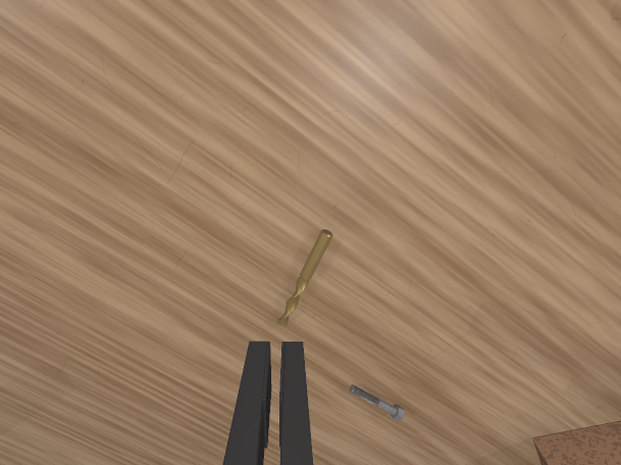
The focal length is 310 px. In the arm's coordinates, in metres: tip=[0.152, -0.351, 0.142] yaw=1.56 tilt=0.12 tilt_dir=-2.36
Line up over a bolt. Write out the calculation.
Bolt: at (378, 402)
Going straight down, the gripper lands at: (296, 243)
Offset right in the image ≈ 0.056 m
Offset up in the image ≈ -0.108 m
Image right, in the arm's axes = (cos(yaw), sin(yaw)) = (cos(1.56), sin(1.56)) = (0.011, 1.000)
Image up, in the arm's axes = (-sin(yaw), cos(yaw)) = (-1.000, 0.011)
Move = offset right × image right + offset up × image up = 0.056 × (0.011, 1.000) + (-0.108) × (-1.000, 0.011) = (0.109, 0.055) m
New position = tip + move = (0.152, -0.351) + (0.109, 0.055) = (0.261, -0.296) m
Length of the move = √(0.109² + 0.055²) = 0.122 m
Lined up to begin with (within 0.02 m)? 0.122 ≥ 0.02, so no
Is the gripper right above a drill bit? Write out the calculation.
Drill bit: at (306, 273)
Going straight down, the gripper lands at: (296, 243)
Offset right in the image ≈ 0.006 m
Offset up in the image ≈ -0.014 m
Image right, in the arm's axes = (cos(yaw), sin(yaw)) = (cos(1.56), sin(1.56)) = (0.011, 1.000)
Image up, in the arm's axes = (-sin(yaw), cos(yaw)) = (-1.000, 0.011)
Move = offset right × image right + offset up × image up = 0.006 × (0.011, 1.000) + (-0.014) × (-1.000, 0.011) = (0.014, 0.006) m
New position = tip + move = (0.152, -0.351) + (0.014, 0.006) = (0.166, -0.345) m
Length of the move = √(0.014² + 0.006²) = 0.015 m
Lined up (within 0.02 m)? 0.015 < 0.02, so yes
